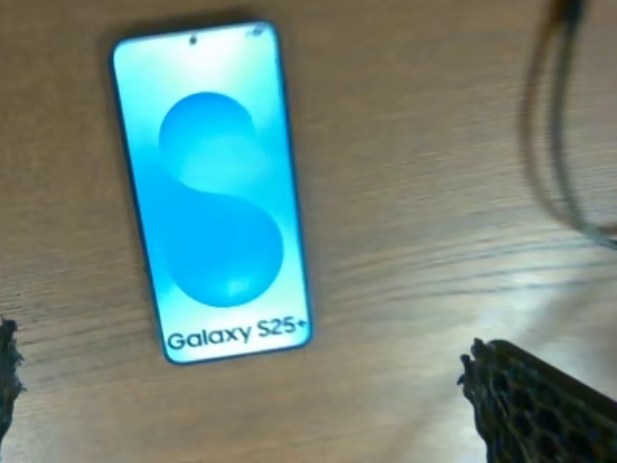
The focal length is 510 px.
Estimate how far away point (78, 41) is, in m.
0.23
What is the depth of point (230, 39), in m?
0.23
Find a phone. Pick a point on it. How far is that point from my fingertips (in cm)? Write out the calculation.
Where the fingertips would meet: pixel (247, 363), depth ≈ 9.5 cm
Phone: pixel (198, 76), depth ≈ 23.2 cm
Ahead = object depth − fingertip depth = 23.2 − 9.5 = 13.7 cm
Right of the fingertips ≈ -2.4 cm
Down from the fingertips ≈ -8.3 cm
Distance = √(ahead² + right² + down²) = √(13.7² + (-2.4)² + (-8.3)²) = 16.2 cm
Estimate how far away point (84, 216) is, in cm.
24.9
